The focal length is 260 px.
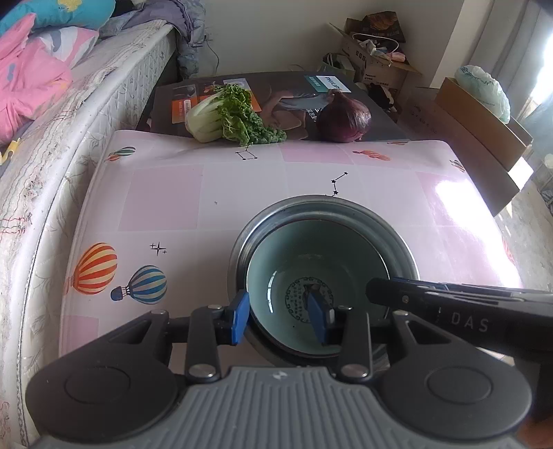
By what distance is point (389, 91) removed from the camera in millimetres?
1216

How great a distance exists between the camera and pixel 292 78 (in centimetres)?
58.4

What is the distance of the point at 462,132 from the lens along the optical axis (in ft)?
2.212

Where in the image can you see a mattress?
(69, 121)

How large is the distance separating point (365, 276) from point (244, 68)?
64.20 inches

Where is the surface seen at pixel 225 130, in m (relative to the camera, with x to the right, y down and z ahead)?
(-0.081, -0.162, 0.363)

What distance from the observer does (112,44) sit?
1.793ft

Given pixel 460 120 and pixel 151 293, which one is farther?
pixel 460 120

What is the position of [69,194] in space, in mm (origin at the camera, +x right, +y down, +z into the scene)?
(-367, -73, 338)

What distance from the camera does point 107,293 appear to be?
0.217 meters

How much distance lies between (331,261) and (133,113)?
75.6 cm

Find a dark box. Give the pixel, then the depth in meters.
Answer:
(276, 82), 0.564 meters

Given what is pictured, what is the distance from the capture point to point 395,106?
118.2 centimetres

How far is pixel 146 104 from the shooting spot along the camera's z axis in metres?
0.740

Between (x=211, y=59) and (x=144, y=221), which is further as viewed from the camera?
(x=211, y=59)

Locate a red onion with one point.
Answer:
(343,119)

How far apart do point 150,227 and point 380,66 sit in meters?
1.417

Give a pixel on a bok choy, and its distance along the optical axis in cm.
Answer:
(225, 115), 35.1 cm

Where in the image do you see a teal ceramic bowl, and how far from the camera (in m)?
(311, 255), 0.209 m

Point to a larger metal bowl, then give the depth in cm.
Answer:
(311,202), 19.8 cm

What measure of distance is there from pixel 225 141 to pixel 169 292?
264 millimetres

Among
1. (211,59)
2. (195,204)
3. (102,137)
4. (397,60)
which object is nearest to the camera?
(195,204)

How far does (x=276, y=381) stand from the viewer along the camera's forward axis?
5.7cm
